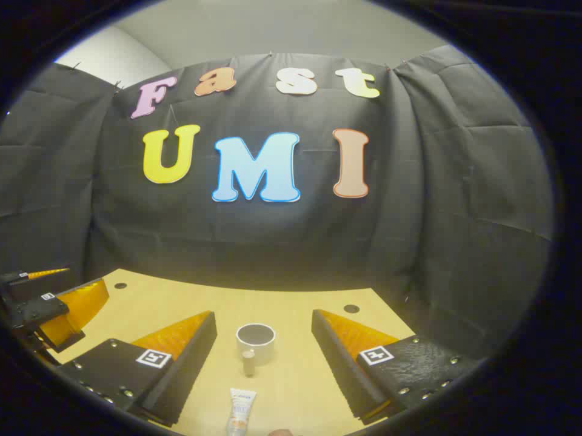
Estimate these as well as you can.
Estimate the distance from the camera to the spot at pixel (318,111). [inches] -> 28.4
Which one is closer up, the spot at pixel (229,369) or the spot at pixel (368,89)? -> spot at pixel (229,369)
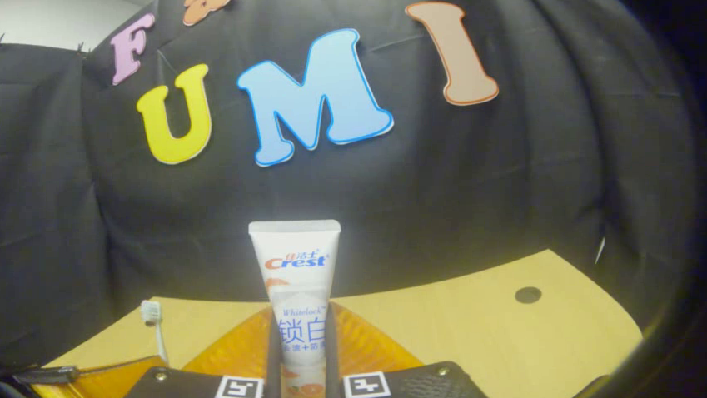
Estimate the distance from the camera to the spot at pixel (331,27). [inches] -> 21.2
Which one is closer up, the toothpaste at pixel (296,302) or the spot at pixel (408,47)? -> toothpaste at pixel (296,302)
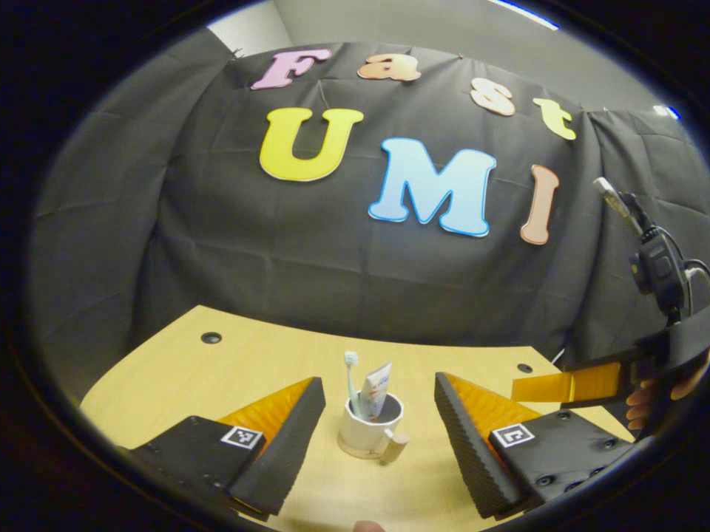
Estimate the distance from the camera to the wooden desk at pixel (217,377). [inches] -> 14.4
Which one is closer up, the spot at pixel (490,326) or the toothpaste tube at pixel (377,389)? -> toothpaste tube at pixel (377,389)
